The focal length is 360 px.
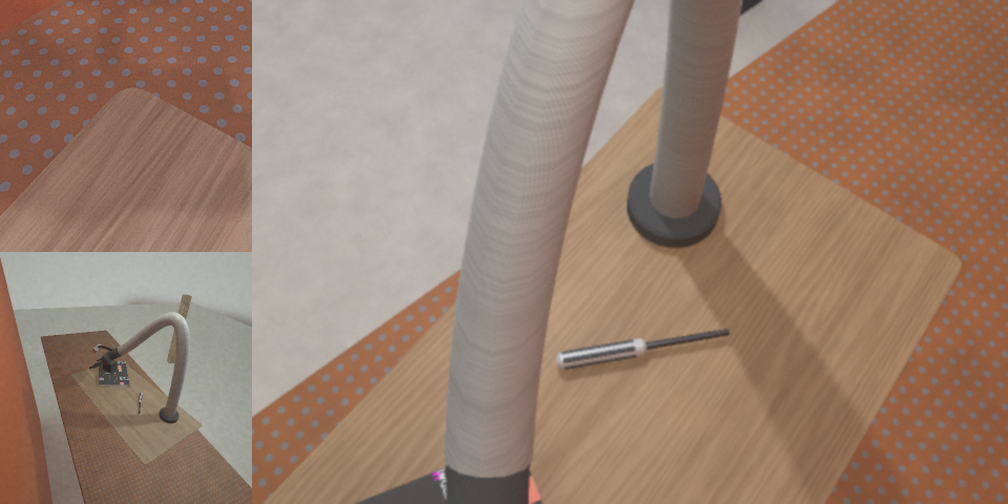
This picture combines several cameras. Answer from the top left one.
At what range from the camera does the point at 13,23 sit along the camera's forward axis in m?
0.443

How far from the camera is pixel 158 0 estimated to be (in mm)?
272

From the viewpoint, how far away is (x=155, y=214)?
18.3 cm

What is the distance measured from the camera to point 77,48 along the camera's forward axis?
10.05 inches

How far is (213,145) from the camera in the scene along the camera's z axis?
0.199 m
